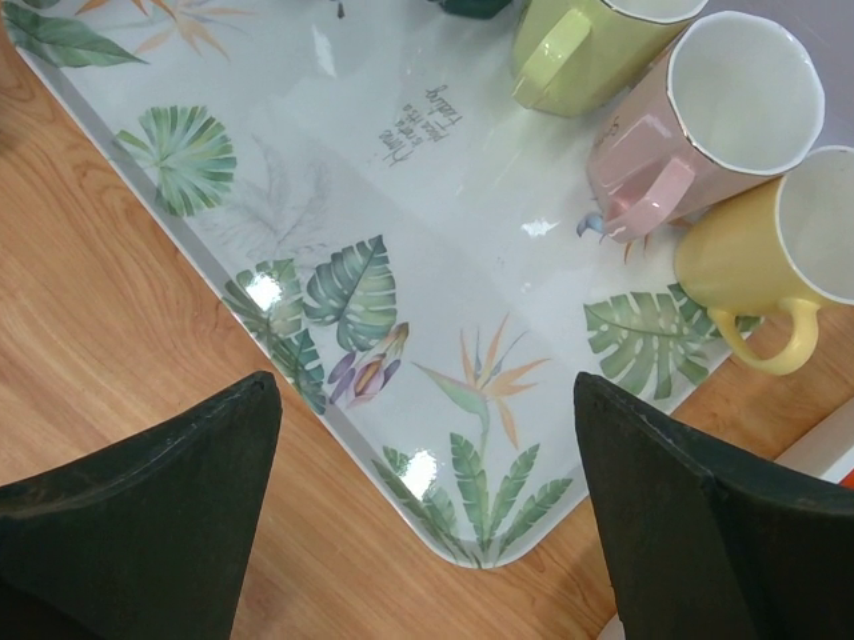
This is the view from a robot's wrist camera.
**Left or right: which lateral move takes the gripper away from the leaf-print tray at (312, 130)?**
right

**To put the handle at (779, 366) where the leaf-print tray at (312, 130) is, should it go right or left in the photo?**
left

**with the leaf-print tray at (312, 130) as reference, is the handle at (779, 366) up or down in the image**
down

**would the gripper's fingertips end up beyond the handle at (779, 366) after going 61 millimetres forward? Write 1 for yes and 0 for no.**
0

